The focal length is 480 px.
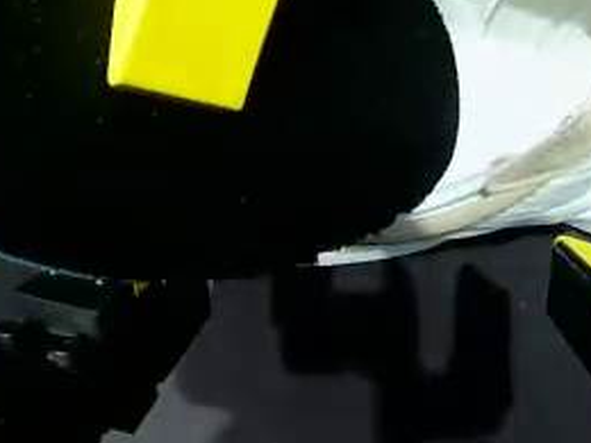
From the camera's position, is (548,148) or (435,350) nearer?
(548,148)

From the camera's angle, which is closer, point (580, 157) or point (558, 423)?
point (580, 157)

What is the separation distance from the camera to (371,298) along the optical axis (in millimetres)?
197

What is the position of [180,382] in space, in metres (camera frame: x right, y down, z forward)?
(-0.053, 0.076, 0.208)

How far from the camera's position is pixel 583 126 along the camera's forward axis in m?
0.09

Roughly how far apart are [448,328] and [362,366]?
38 mm

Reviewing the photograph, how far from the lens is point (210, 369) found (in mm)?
206

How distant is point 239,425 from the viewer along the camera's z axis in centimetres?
20.1

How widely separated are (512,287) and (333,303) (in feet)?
0.24

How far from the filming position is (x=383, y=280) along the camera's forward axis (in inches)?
7.75

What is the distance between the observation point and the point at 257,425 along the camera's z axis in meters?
0.20

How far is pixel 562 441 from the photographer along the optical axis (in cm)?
17.4

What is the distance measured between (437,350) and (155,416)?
5.10 inches

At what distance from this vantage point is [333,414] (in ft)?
0.64

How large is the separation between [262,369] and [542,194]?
139 mm

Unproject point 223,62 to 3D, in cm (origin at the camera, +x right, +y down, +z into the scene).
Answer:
(-1.0, -2.1, 6.1)
